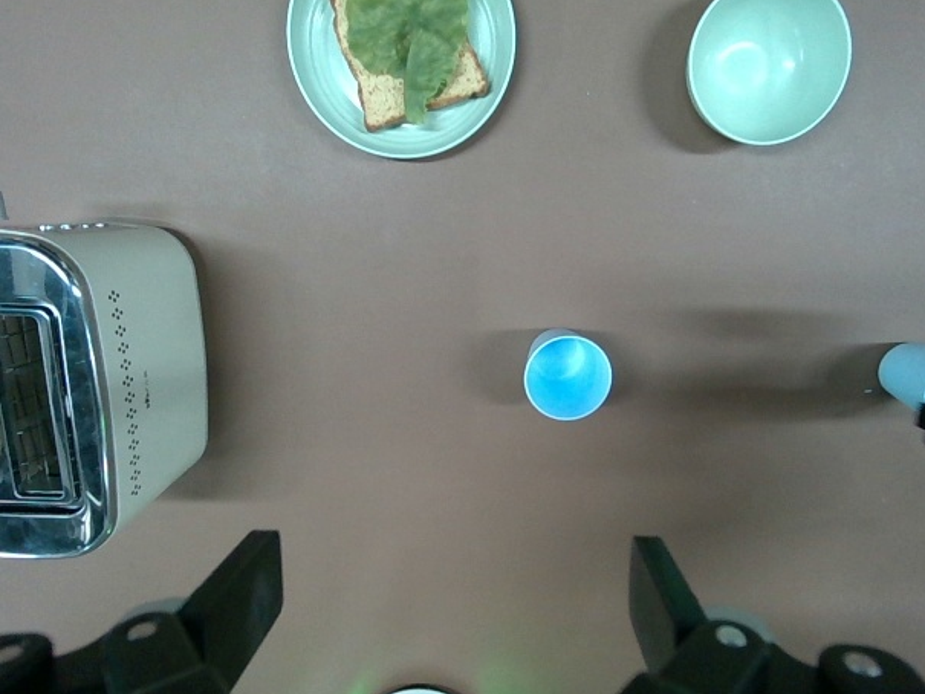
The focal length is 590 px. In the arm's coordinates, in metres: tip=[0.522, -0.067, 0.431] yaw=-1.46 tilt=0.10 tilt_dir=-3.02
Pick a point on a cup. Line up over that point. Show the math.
Cup: pixel (569, 372)
Where the gripper would land: (483, 323)
Gap right in the picture ≈ 0.084 m
Gap up in the picture ≈ -0.048 m
Picture right, in the arm's axes = (cos(yaw), sin(yaw)) = (cos(-1.46), sin(-1.46)) = (0.111, -0.994)
Picture up, in the arm's axes = (-sin(yaw), cos(yaw)) = (0.994, 0.111)
Move = gap right · picture right + gap up · picture up = 0.084 · (0.111, -0.994) + (-0.048) · (0.994, 0.111) = (-0.038, -0.089) m
Target = tip + move = (0.522, -0.067) + (-0.038, -0.089) = (0.484, -0.156) m
Length of the move = √((-0.038)² + (-0.089)²) = 0.097 m
Lined up before the move (within 0.02 m)? 0.097 ≥ 0.02, so no
